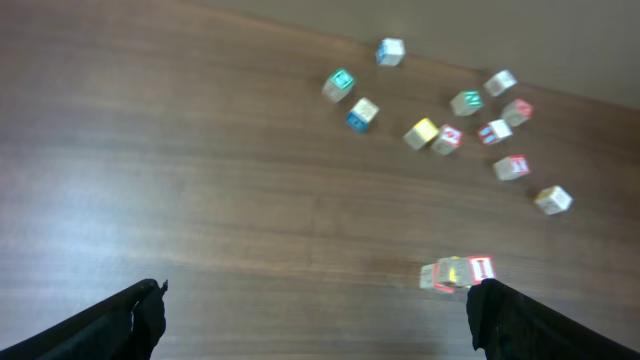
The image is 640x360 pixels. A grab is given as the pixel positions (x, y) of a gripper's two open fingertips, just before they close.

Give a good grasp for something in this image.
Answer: [[347, 106], [373, 128]]

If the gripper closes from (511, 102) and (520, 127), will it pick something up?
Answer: Yes

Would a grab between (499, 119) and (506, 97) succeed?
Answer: No

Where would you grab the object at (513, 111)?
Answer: [[499, 109], [527, 123]]

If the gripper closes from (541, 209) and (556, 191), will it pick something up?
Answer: Yes

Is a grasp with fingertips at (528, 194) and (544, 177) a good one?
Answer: No

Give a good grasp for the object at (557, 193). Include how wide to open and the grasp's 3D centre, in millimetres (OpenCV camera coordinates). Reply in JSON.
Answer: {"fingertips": [[532, 189], [567, 213]], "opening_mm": 69, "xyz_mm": [364, 33, 512]}

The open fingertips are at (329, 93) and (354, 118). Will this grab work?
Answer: No

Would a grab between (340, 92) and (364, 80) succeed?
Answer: No

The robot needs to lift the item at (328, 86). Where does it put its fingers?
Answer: [[326, 76], [350, 100]]

